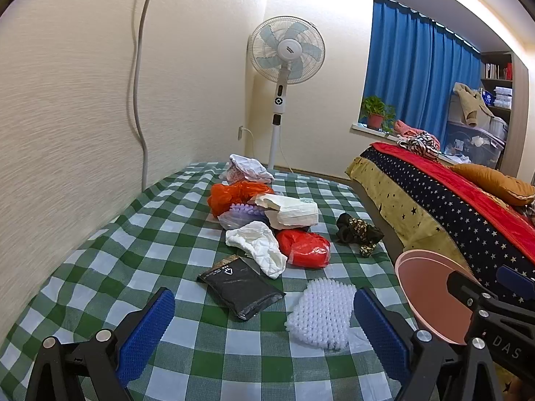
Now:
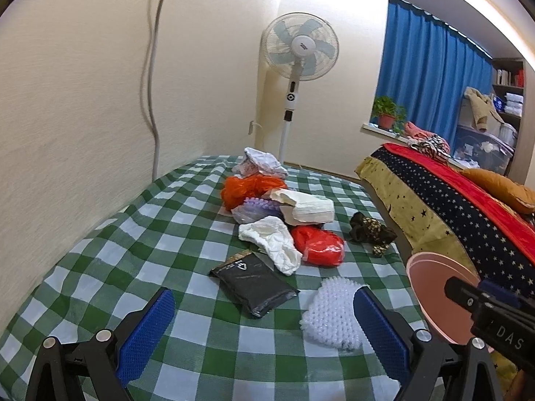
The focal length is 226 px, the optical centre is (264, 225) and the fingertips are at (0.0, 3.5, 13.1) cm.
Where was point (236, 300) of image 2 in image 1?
[223, 304]
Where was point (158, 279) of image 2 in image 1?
[148, 286]
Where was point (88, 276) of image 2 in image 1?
[82, 285]
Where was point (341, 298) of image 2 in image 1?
[326, 299]
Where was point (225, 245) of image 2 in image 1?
[213, 251]
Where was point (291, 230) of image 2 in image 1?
[276, 234]
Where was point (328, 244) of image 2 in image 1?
[314, 246]
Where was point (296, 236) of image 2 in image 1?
[281, 239]
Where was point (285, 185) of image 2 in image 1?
[271, 189]
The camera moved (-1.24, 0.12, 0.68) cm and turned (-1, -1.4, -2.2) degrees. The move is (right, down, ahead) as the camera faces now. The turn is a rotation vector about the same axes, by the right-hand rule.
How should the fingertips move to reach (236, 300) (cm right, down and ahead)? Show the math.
Match in image 1: (223, 304)
Lens distortion: too large to triangulate
Depth: about 22.7 cm
Right of the camera: about -3.0 cm
Down from the camera: about 7.9 cm
Offset = (right, down, depth) - fingertips = (-3.0, 7.9, 22.7) - (0.0, 3.5, 13.1) = (-3.0, 4.4, 9.6) cm
Between the fingers? no
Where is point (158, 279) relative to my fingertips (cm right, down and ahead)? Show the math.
Match in image 1: (148, 286)
Lens distortion: too large to triangulate
Depth: about 22.2 cm
Right of the camera: about -11.7 cm
Down from the camera: about 5.9 cm
Offset = (right, down, depth) - fingertips = (-11.7, 5.9, 22.2) - (0.0, 3.5, 13.1) = (-11.7, 2.4, 9.1) cm
Between the fingers? no
